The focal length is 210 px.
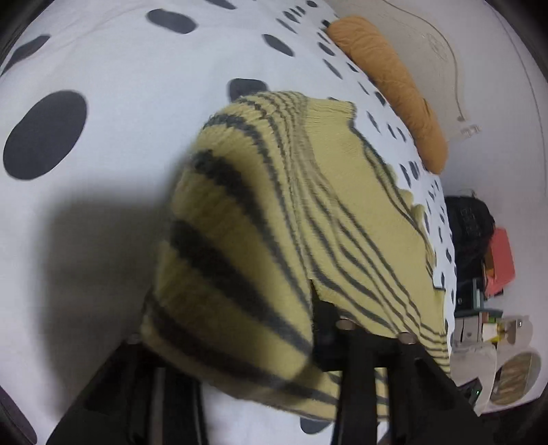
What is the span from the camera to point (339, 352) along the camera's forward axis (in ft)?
0.234

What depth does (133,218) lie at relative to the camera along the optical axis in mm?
92

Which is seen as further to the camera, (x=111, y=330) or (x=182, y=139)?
(x=182, y=139)

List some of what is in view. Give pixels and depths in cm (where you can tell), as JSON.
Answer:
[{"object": "reddish box", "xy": [501, 260]}, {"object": "dark bag", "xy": [469, 222]}, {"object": "orange-brown pillow", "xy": [394, 88], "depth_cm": 62.7}, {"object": "bed", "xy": [113, 68]}, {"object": "yellow knit sweater", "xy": [342, 212]}]

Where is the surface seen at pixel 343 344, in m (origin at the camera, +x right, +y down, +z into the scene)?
(0.029, 0.047, 0.073)

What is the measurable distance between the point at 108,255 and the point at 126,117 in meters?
0.086

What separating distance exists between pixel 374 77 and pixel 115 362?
3.299ft

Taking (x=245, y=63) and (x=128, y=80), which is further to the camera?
(x=245, y=63)

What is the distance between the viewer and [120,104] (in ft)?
0.302

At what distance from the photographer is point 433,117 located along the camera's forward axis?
688 millimetres

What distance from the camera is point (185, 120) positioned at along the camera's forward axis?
122mm

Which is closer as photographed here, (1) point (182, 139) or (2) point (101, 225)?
(2) point (101, 225)

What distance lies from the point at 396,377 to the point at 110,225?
143mm

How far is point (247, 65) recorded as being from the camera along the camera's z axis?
176mm

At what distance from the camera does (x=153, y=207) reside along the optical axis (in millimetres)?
100

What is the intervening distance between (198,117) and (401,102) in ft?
3.065

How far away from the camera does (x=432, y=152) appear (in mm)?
740

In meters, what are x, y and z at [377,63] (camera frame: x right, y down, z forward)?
(0.435, -0.680, 0.575)
